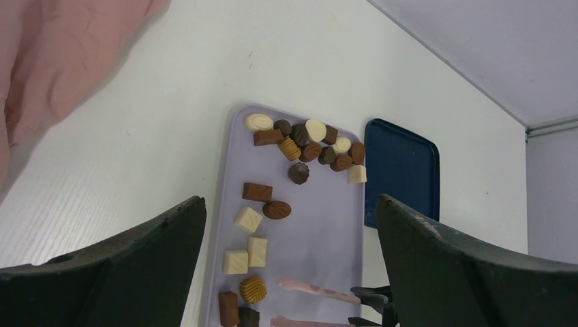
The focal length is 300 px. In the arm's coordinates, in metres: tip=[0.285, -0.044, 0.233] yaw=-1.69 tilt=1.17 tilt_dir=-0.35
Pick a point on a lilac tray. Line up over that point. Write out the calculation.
Lilac tray: pixel (315, 242)
Going straight down, the gripper lands at: (198, 219)
Error right in the image ≈ 0.160 m
Error up in the image ≈ -0.028 m
Image right, in the arm's axes = (cos(yaw), sin(yaw)) = (cos(-1.69), sin(-1.69)) = (-0.119, -0.993)
Image up, in the arm's axes = (-sin(yaw), cos(yaw)) = (0.993, -0.119)
Move = error right · image right + error up · image up = 0.160 · (-0.119, -0.993) + (-0.028) · (0.993, -0.119) = (-0.047, -0.156) m
Goal = tip + move = (0.285, -0.044) + (-0.047, -0.156) = (0.238, -0.200) m
Distance to move = √((-0.047)² + (-0.156)²) = 0.163 m
Lined up before moving (within 0.02 m)? 0.163 ≥ 0.02, so no
